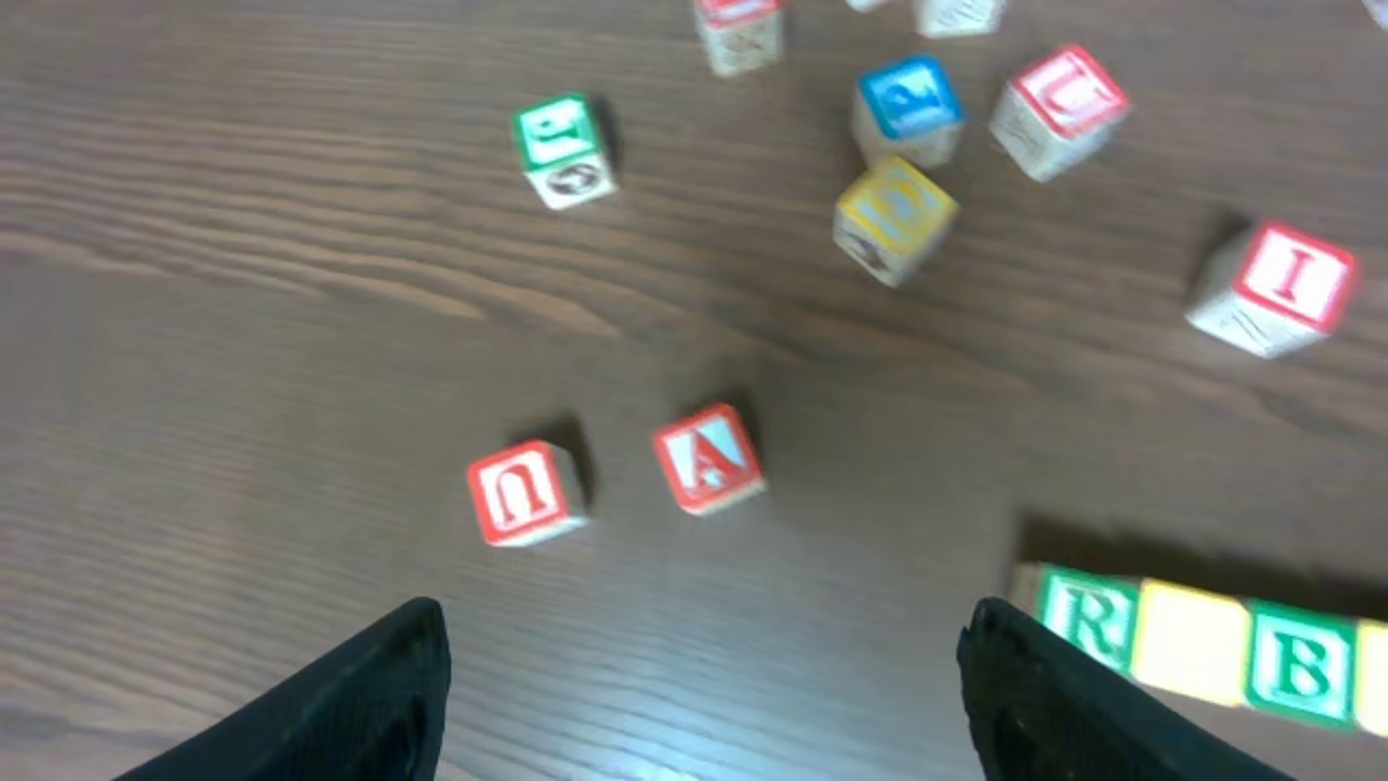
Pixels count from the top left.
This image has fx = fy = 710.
To get the yellow block located at x=1193, y=621 over to the cube located at x=556, y=126, would it have to go right or left in the image?

Left

Given a maximum jaw aperture of 20 mm, is the cube located at x=556, y=126 narrow enough to be grasped between the jaws? Answer yes or no.

No

On the screen, to get to the yellow block located at x=1193, y=621, which vertical direction does the cube located at x=556, y=126 need to take?

Down

